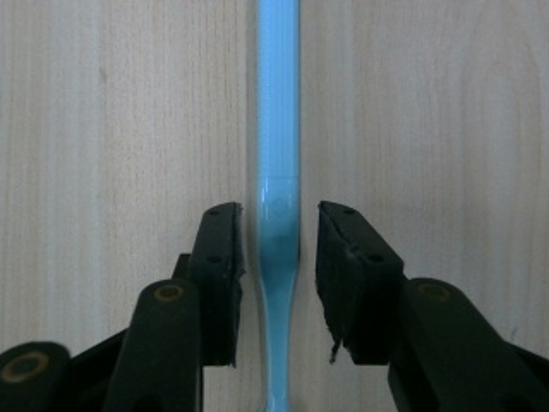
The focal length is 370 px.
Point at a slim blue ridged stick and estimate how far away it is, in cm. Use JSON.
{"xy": [280, 241], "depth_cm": 9.8}
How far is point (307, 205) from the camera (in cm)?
11.5
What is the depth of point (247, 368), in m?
0.118
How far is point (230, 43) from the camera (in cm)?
12.0
